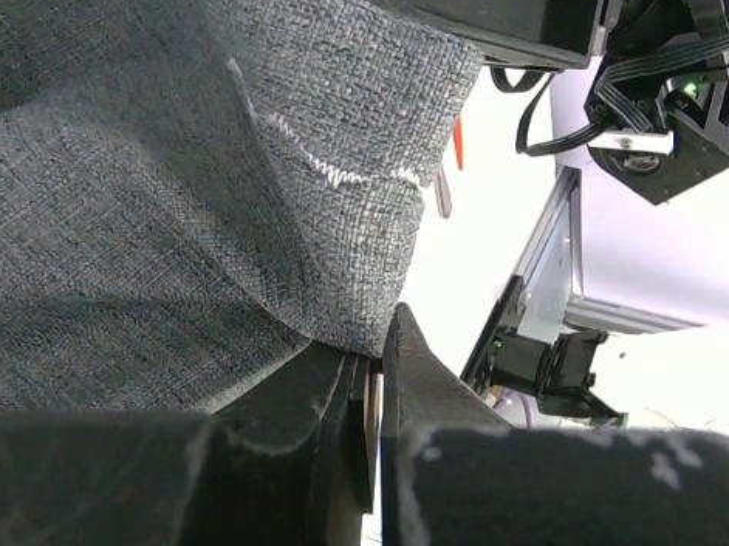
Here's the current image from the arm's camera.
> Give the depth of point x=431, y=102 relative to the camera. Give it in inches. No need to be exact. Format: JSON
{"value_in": 4}
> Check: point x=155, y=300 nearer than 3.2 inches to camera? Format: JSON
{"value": false}
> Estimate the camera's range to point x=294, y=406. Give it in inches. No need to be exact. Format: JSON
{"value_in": 3}
